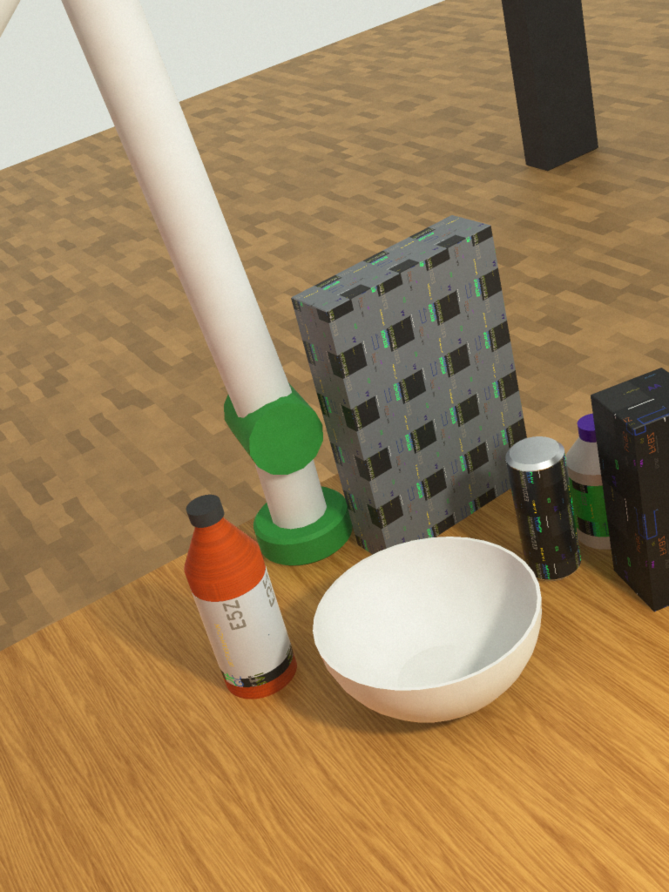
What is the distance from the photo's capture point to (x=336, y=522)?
48.85 inches

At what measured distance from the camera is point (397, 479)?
1178 mm

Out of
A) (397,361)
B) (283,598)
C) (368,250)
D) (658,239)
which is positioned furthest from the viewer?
(368,250)

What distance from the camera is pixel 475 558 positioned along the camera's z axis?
1088 millimetres

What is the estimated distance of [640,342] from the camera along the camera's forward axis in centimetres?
275.1

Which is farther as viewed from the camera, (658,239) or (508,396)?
(658,239)

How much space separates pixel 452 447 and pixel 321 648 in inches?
11.24

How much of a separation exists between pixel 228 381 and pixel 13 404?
7.235 feet

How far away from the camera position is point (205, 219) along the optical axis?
1066 millimetres

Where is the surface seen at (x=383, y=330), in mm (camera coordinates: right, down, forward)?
(45, -106, 1108)

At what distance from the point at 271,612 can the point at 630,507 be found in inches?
12.80

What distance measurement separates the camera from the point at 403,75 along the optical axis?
199.97 inches

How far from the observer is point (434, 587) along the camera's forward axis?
1.108 m

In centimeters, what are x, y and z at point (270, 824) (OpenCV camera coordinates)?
(-5.1, 30.3, 96.4)

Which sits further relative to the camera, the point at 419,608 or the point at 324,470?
the point at 324,470

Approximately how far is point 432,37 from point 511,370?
4641 millimetres

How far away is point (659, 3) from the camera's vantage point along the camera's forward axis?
5.113 m
